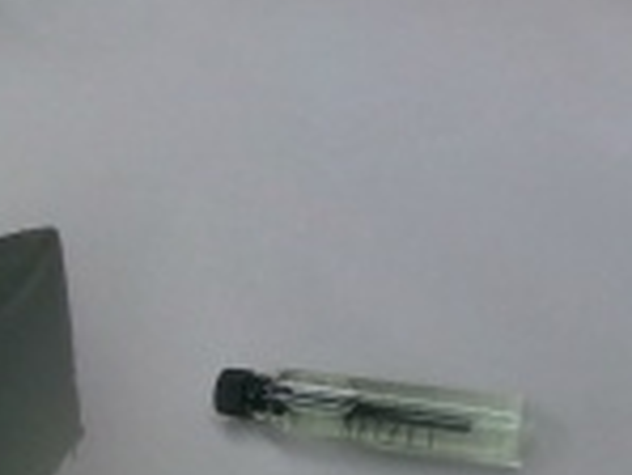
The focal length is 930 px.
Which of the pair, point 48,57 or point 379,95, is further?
point 48,57

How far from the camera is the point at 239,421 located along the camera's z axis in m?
0.161

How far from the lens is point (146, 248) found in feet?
0.638

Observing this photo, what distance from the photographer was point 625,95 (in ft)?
0.659

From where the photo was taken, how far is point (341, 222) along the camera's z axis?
18.9cm

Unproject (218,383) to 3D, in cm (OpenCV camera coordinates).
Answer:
(-1.6, 2.5, 16.3)

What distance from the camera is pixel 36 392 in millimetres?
88

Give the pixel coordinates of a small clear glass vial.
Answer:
(375,413)

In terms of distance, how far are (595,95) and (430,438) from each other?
0.314 feet

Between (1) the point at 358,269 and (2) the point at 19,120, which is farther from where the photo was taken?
(2) the point at 19,120

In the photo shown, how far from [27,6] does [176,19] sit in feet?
0.162

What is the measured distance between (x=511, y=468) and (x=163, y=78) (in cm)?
13.7

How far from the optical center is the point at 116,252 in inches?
7.70

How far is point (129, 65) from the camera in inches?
9.54

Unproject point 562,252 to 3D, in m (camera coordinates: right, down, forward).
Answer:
(0.047, 0.003, 0.173)

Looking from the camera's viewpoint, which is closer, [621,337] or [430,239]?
[621,337]

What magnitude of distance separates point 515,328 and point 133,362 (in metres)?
0.070

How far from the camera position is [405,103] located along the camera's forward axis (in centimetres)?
21.2
